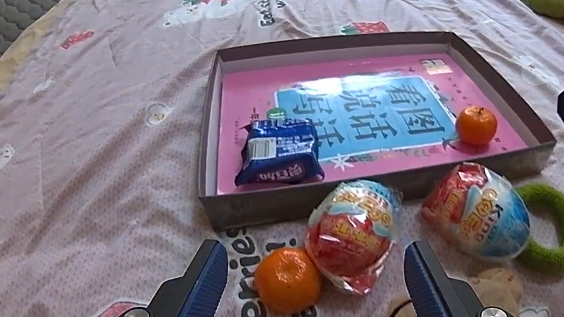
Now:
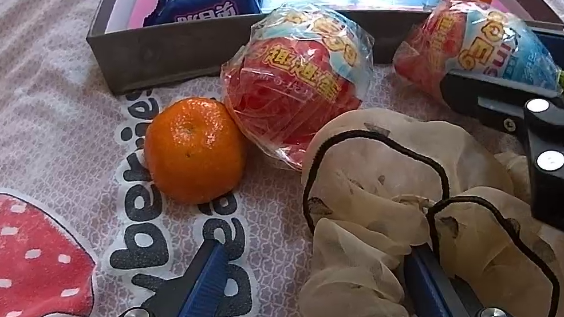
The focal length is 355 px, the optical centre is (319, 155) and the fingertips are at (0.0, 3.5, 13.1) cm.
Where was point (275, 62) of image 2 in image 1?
[339, 231]
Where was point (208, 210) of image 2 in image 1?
out of view
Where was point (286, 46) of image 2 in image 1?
[345, 221]
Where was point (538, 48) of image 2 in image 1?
[514, 215]
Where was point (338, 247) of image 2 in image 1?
out of view
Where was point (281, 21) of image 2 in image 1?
[341, 199]
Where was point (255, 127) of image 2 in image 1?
[328, 269]
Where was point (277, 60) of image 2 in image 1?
[341, 230]
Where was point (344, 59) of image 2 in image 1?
[382, 224]
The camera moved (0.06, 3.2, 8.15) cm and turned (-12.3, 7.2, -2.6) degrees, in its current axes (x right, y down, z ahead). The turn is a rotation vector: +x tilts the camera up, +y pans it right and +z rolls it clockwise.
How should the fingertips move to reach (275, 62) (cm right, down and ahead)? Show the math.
In image 1: (339, 231)
Lens distortion: too large to triangulate
Depth by eye ≈ 11.7 cm
Right of the camera = (x - centre x) × depth / focal length = (275 - 319) × 11.7 / 355 = -1.5 cm
Down from the camera = (y - centre y) × depth / focal length = (62 - 155) × 11.7 / 355 = -3.1 cm
Offset = (right, down, depth) - fingertips = (-1.5, -3.1, 11.7) - (0.0, 3.5, 13.1) = (-1.5, -6.6, -1.4) cm
Between the fingers? no
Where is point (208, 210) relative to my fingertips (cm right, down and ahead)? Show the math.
In image 1: out of view, so can't triangulate
Depth by eye ≈ 13.0 cm
Right of the camera ≈ -4.3 cm
Down from the camera ≈ 2.1 cm
Offset = (right, down, depth) - fingertips = (-4.3, 2.1, 13.0) - (0.0, 3.5, 13.1) = (-4.3, -1.4, -0.1) cm
Between the fingers? maybe
